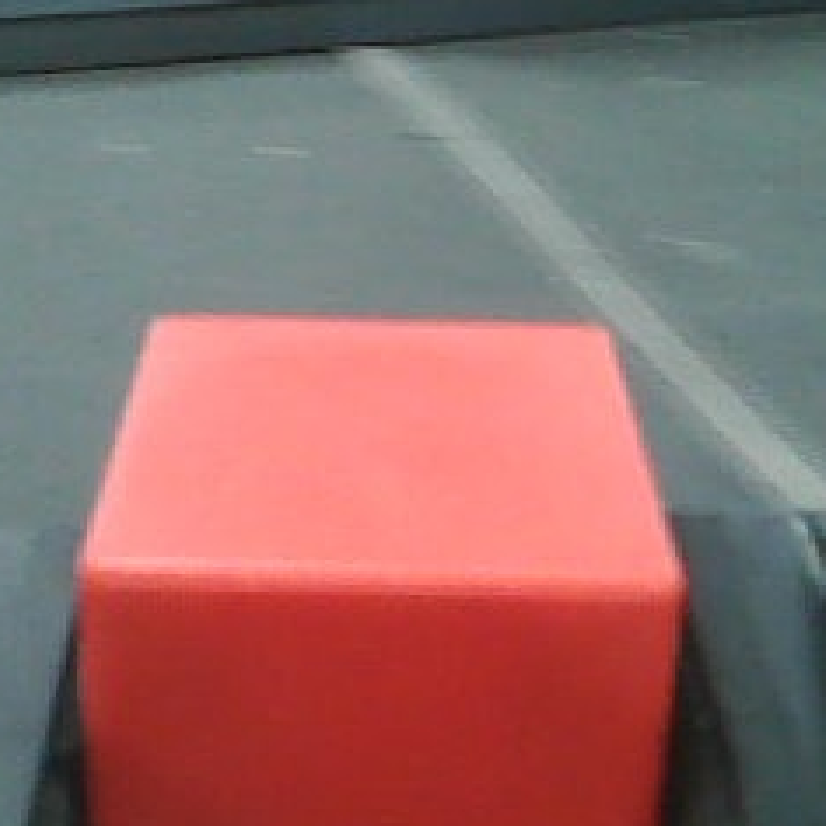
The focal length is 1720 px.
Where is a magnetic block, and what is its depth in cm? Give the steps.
Location: (379, 572)
Edges: (83, 673), (671, 688)
Size in pixels = √((671 − 83)² + (688 − 673)²) = 588 px
Real size ≈ 3.3 cm
Distance = focal length × real size ÷ size in pixels = 1720 × 3.3 ÷ 588 = 9.7 cm
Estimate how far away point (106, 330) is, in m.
0.77
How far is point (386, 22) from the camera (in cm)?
121.1
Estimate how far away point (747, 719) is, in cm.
9.3
